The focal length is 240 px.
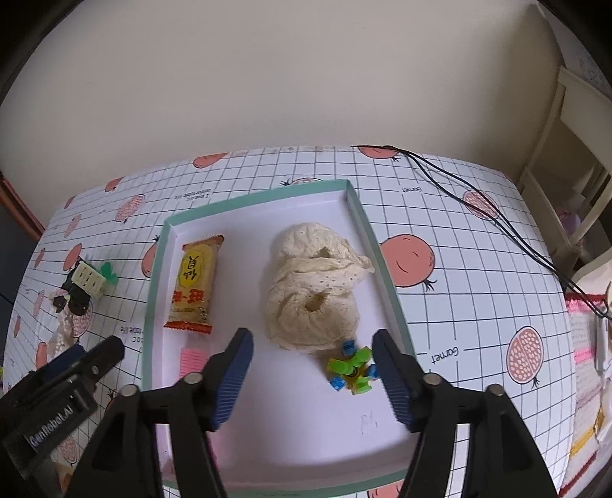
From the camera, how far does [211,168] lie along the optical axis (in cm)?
34.0

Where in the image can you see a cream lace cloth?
[314, 295]

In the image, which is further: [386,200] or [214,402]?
[386,200]

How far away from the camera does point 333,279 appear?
172 mm

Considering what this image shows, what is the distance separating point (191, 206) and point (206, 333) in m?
0.198

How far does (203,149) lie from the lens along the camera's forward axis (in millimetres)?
399

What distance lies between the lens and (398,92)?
28.4 cm

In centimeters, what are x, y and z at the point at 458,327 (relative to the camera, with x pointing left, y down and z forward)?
(-14.2, 5.4, 18.7)

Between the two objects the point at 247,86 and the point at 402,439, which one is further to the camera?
the point at 247,86

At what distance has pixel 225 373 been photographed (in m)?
0.078

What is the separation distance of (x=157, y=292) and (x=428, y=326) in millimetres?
269

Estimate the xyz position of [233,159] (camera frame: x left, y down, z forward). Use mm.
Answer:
(126, -182, 345)

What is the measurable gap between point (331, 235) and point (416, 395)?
163 mm

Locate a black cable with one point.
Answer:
[469, 205]

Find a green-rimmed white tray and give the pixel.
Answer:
[365,215]

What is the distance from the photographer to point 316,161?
1.053ft

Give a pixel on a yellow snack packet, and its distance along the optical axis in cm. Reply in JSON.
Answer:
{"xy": [193, 284], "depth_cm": 19.8}

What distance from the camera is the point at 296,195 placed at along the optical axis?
26.0 cm

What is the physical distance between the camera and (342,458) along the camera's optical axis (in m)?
0.141

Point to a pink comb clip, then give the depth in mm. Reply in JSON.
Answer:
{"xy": [189, 358], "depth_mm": 168}

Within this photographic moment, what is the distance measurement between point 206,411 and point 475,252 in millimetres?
288

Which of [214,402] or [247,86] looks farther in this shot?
[247,86]

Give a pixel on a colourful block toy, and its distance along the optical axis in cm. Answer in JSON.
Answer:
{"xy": [352, 370], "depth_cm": 14.5}
